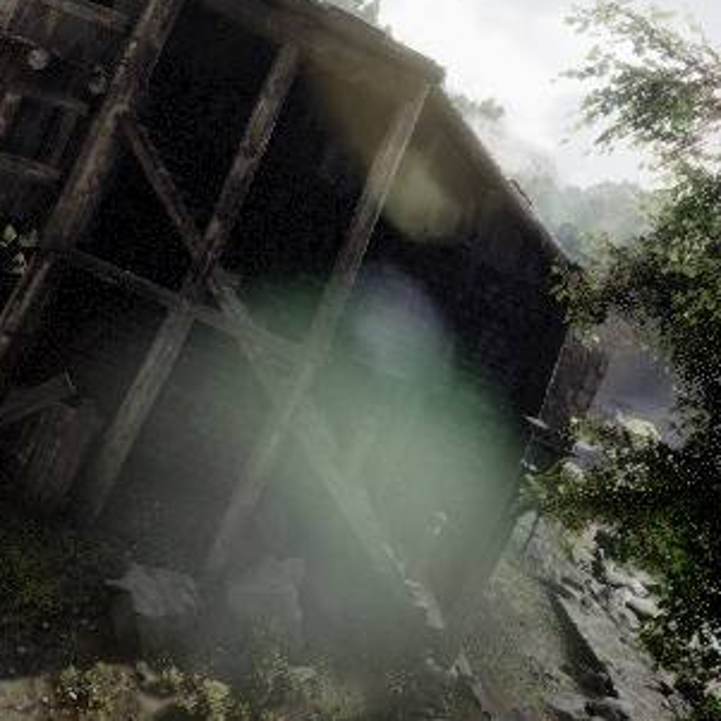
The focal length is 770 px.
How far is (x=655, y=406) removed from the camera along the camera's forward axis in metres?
69.3

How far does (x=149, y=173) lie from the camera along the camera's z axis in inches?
504

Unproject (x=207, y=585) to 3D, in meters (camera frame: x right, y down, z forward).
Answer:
(-2.60, 3.78, 14.14)

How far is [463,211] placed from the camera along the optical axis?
15702 mm

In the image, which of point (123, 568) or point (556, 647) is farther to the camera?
point (556, 647)

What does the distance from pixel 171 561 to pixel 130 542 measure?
0.78 metres

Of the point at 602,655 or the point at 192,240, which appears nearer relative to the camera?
the point at 192,240

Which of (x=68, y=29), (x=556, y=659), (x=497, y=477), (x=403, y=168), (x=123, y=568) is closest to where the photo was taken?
(x=68, y=29)

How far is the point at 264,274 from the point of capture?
15.5 meters

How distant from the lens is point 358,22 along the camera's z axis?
12293mm

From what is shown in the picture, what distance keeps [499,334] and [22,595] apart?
383 inches

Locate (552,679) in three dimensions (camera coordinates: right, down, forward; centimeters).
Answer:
(428, 688, 1784)

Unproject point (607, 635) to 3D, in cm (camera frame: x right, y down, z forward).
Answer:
(646, 701, 2078)

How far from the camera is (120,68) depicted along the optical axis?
40.6 feet

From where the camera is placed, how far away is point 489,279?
16.0 meters

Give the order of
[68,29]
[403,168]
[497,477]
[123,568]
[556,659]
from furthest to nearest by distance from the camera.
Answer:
[556,659] → [497,477] → [403,168] → [123,568] → [68,29]

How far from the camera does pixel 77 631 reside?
12.1 metres

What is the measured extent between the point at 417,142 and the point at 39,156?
847cm

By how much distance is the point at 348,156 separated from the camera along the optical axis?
15.2 meters

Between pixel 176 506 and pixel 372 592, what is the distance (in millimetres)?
4388

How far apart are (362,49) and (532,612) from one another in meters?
14.6

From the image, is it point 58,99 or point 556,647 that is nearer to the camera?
point 58,99

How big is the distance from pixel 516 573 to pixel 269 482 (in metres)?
8.90
